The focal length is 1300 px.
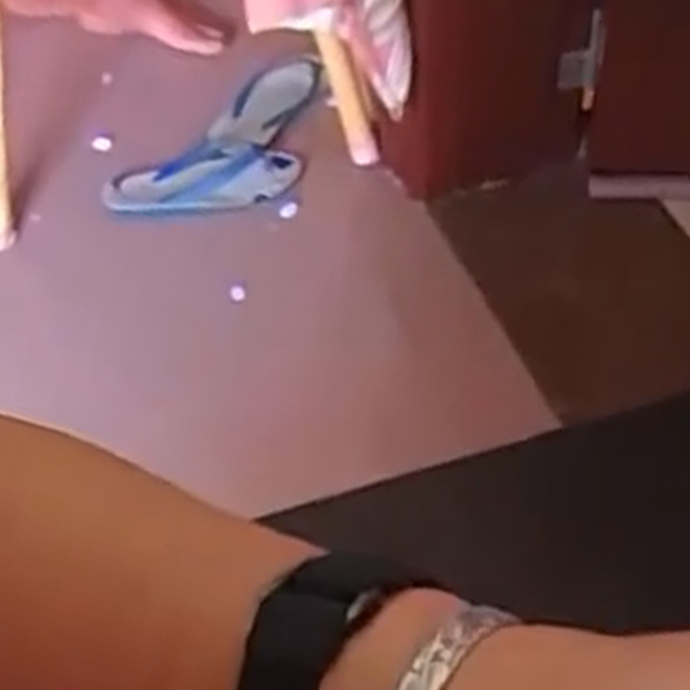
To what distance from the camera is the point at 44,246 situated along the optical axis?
1654 millimetres

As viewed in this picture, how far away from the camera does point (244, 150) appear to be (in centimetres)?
169.2

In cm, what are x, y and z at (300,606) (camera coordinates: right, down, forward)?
(-0.9, 5.7, 29.7)

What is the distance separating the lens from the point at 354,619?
0.291m

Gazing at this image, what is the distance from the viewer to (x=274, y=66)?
6.012ft

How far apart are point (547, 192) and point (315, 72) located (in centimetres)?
37.8

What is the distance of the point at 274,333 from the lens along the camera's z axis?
1.633 meters

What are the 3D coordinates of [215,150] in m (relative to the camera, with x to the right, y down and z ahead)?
(-0.164, -0.251, 1.685)

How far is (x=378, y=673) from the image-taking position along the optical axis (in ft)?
0.931

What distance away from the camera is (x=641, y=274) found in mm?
1680

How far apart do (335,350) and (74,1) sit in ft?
2.217

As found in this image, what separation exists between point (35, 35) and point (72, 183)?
26.4cm

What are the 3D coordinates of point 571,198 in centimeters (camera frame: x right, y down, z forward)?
(29.3, -18.9, 165.1)

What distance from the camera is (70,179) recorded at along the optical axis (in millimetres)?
1704

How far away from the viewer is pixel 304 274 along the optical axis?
164.3cm

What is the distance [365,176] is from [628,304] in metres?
0.389
